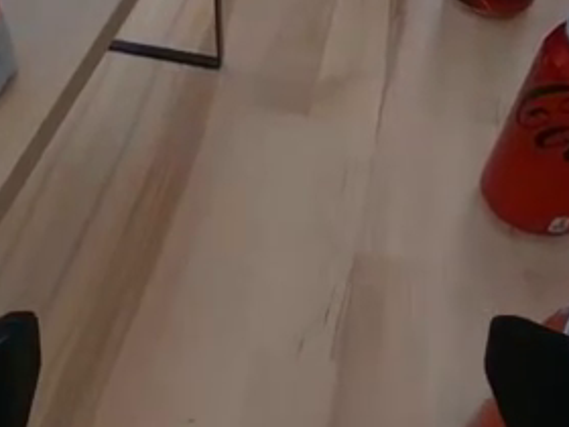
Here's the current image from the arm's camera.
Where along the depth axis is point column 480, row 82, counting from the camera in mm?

489 millimeters

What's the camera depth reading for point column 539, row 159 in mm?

364 millimeters

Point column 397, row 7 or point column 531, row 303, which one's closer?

point column 531, row 303

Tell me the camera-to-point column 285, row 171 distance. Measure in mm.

428 millimeters

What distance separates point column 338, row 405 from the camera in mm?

334 millimeters

